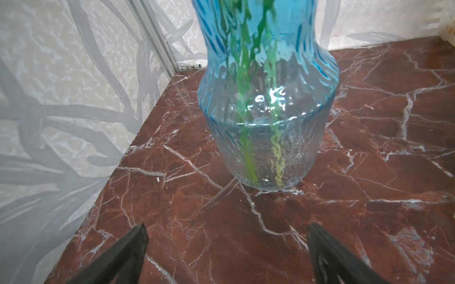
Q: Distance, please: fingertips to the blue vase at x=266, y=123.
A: I estimate 69 millimetres.
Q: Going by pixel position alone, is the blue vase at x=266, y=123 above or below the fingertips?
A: In the photo, the blue vase at x=266, y=123 is above the fingertips.
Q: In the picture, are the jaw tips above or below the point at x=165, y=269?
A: In the picture, the jaw tips are above the point at x=165, y=269.
